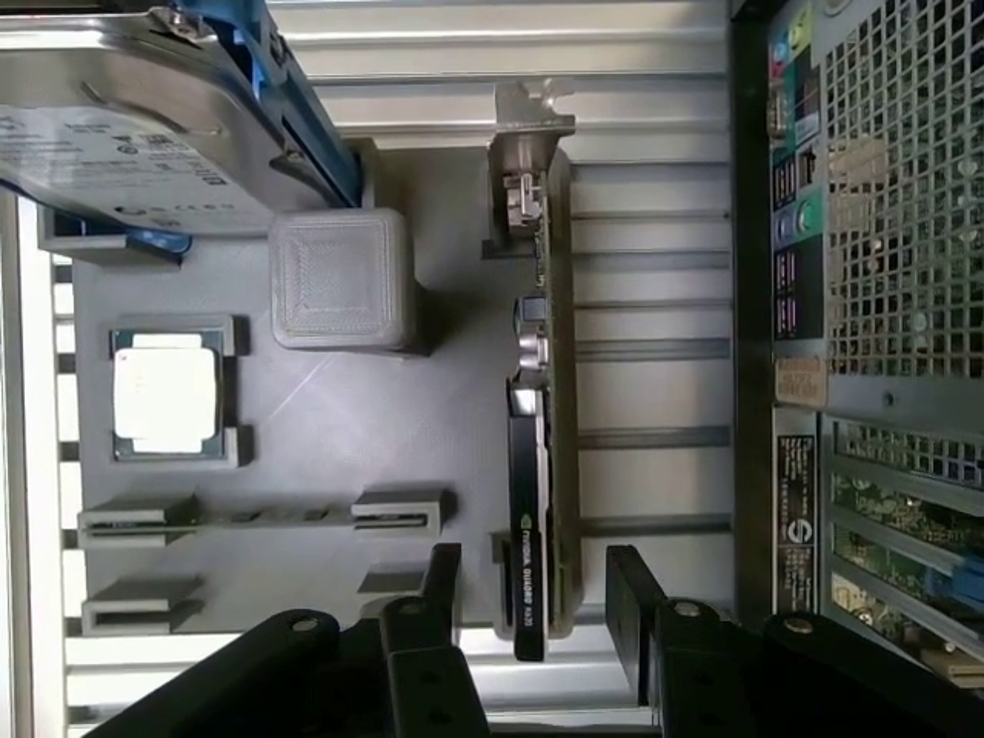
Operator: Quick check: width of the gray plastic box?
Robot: 0.028 metres
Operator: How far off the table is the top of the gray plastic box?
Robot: 0.140 metres
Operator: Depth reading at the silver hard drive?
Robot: 0.147 metres
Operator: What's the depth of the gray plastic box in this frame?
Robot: 0.123 metres
